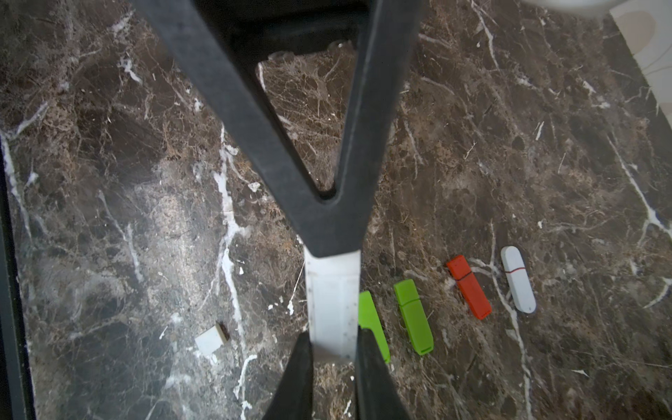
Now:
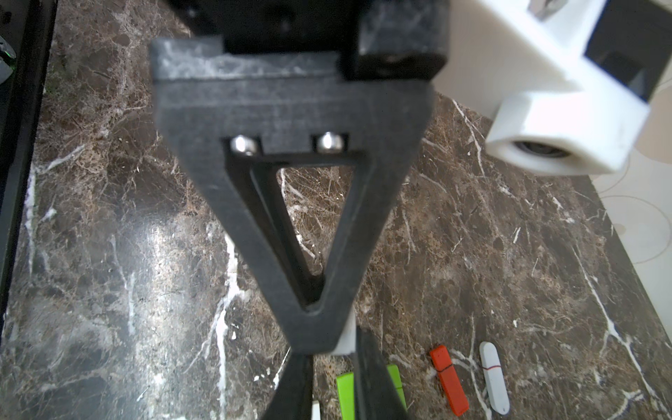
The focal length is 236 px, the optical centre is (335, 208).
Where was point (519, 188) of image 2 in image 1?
[541, 76]
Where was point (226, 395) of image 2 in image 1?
[243, 325]
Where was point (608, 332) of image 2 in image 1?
[648, 221]
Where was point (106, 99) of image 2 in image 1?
[56, 48]
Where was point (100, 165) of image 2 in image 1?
[69, 121]
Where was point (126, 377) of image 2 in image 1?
[145, 320]
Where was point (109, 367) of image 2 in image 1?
[127, 312]
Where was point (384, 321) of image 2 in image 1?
[395, 239]
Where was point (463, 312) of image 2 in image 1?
[481, 219]
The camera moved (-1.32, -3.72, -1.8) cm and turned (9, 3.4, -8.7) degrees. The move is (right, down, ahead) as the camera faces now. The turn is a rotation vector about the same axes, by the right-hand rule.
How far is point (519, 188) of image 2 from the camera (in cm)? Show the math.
Same point in image 1: (541, 76)
Lens distortion: small, but non-square pixels can throw off triangulation
Depth by eye: about 33.8 cm
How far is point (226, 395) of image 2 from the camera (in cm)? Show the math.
Same point in image 1: (243, 325)
Lens distortion: small, but non-square pixels can throw off triangulation
Depth by eye: about 19.6 cm
